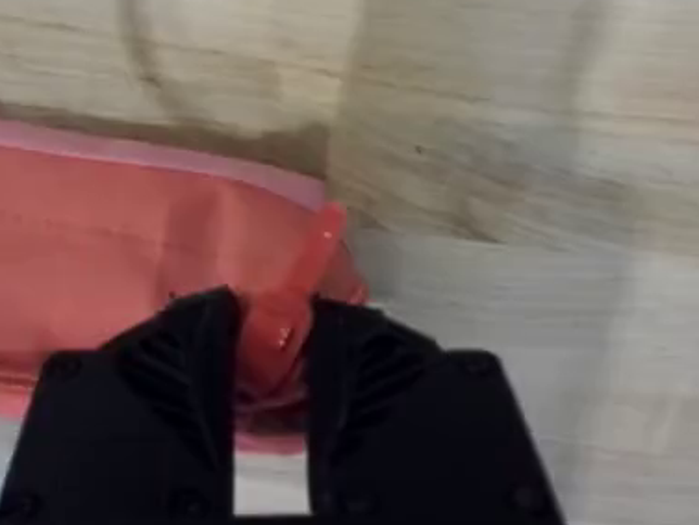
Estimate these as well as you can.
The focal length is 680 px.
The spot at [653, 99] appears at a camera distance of 24.6cm.
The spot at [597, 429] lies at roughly 31.0cm from the camera.
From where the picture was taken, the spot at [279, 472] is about 31.9cm away.
